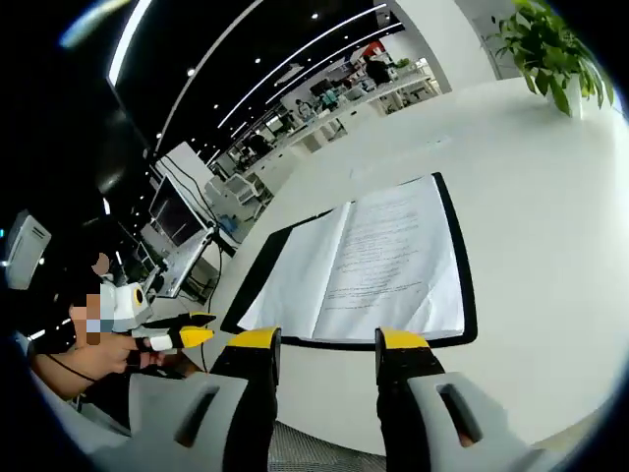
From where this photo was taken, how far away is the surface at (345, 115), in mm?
About 2096 mm from the camera.
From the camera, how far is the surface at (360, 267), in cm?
Around 29.8 cm.
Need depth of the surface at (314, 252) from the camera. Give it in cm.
I'd say 40.5 cm.
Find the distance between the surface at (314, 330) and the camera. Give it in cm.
Roughly 26.6 cm from the viewpoint.
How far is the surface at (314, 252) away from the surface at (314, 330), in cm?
About 17.2 cm.
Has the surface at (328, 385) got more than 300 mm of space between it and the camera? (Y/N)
N
